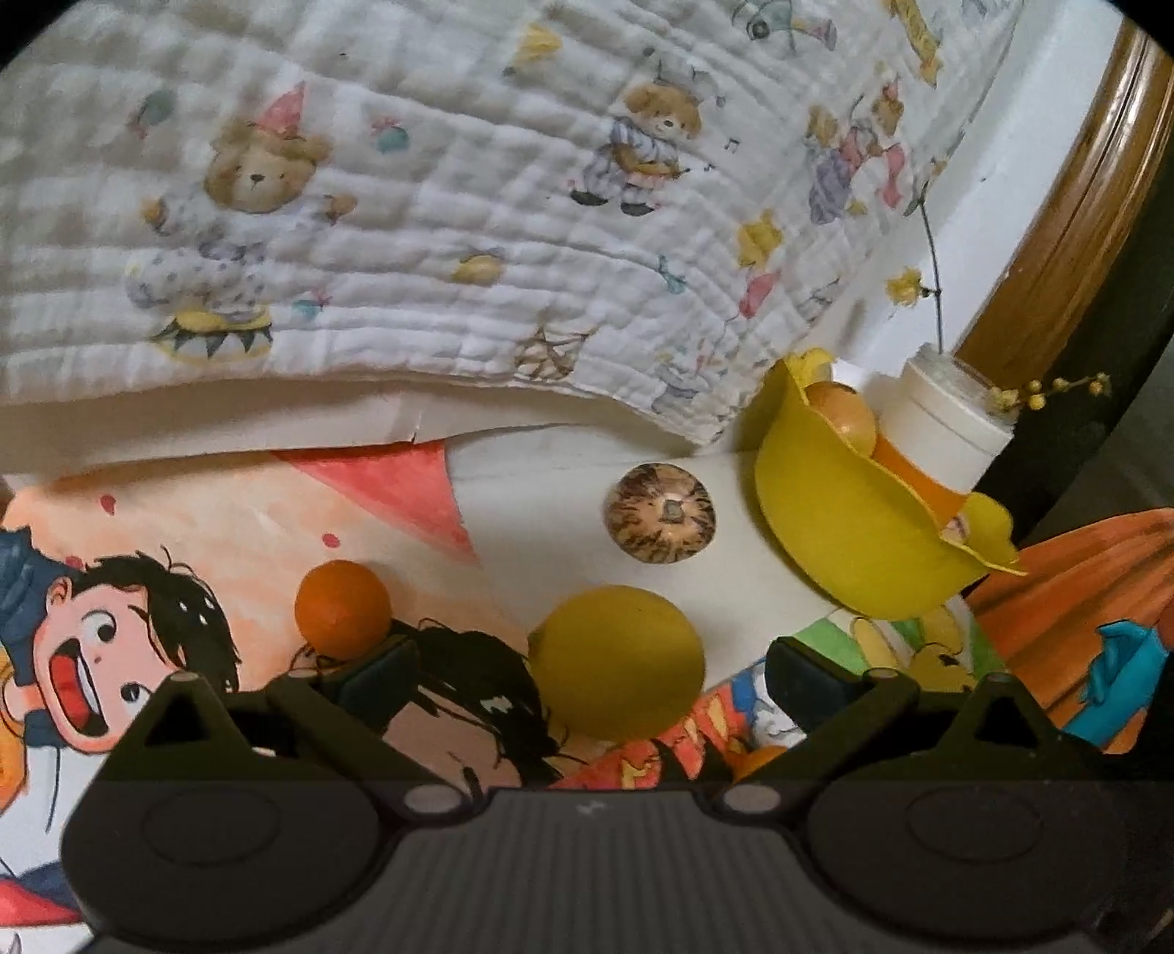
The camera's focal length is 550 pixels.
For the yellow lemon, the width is 0.059 m.
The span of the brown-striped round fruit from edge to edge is 0.052 m.
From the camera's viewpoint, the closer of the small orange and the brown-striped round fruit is the small orange.
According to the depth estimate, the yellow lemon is 0.168 m from the camera.
